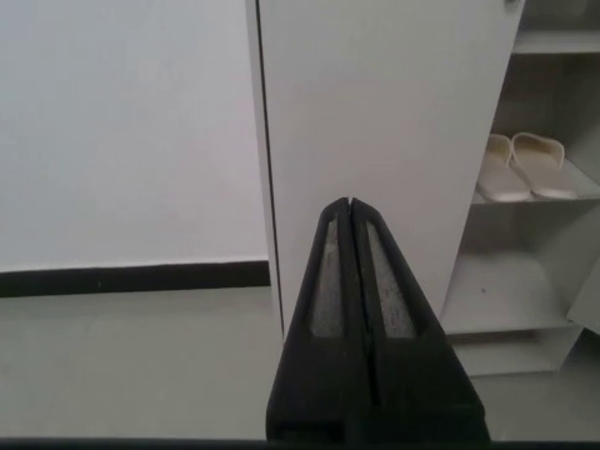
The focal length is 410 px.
From the camera's point of view, how much farther is the point at (x=118, y=329) than the point at (x=521, y=284) in cm? Answer: 13.9
What depth does the camera see the point at (x=183, y=234) at in cm? Answer: 97.8
Find the depth of the point at (x=256, y=240). In cm, please. Answer: 99.7
Let me know the depth of the point at (x=523, y=186). In cm, please. Answer: 66.1
What's the z-distance of the point at (x=584, y=95) from the camera in cm? Answer: 72.6
What's the camera depth reading for the point at (x=536, y=425) in cm? Answer: 77.8
How far apart, point to point, are the point at (x=584, y=95) and the point at (x=521, y=284) in cm? Answer: 38.4
